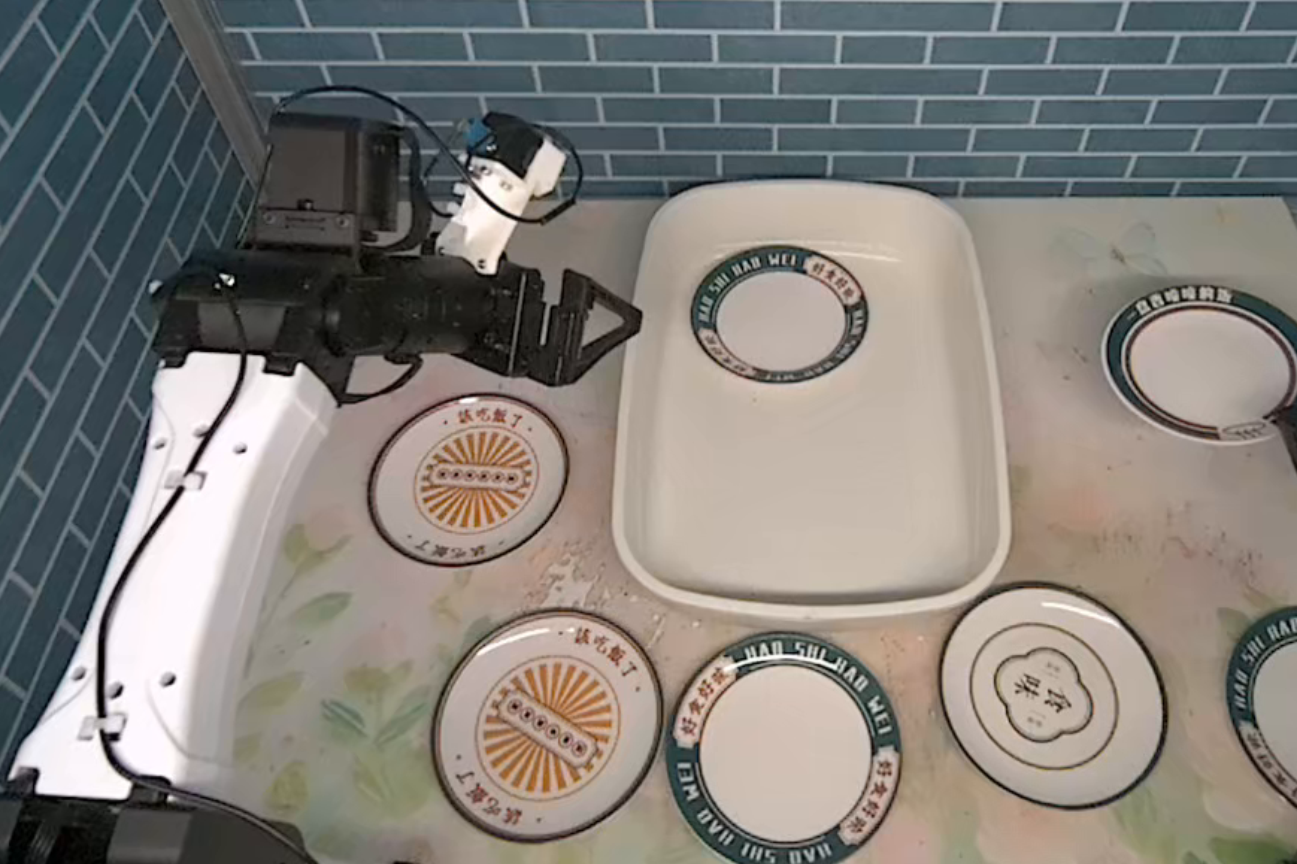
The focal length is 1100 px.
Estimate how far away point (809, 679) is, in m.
0.884
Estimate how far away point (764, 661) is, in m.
0.888
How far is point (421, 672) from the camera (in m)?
0.897
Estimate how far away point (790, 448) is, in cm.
103.1
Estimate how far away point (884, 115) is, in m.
1.181
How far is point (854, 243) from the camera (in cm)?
116.5
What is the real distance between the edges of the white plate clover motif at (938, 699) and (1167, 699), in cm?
18.4
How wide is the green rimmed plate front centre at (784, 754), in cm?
17.9
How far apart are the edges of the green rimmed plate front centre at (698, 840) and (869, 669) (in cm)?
18.0
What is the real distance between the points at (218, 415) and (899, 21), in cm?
79.1
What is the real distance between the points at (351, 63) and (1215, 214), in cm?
95.2
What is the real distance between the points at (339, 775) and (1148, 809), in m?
0.616
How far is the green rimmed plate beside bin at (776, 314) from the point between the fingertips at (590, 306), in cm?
41.0
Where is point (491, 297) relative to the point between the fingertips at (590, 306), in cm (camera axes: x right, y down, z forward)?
-4.2, -0.6, -9.3
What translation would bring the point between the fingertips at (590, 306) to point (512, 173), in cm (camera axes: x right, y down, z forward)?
-3.1, -7.8, -9.0
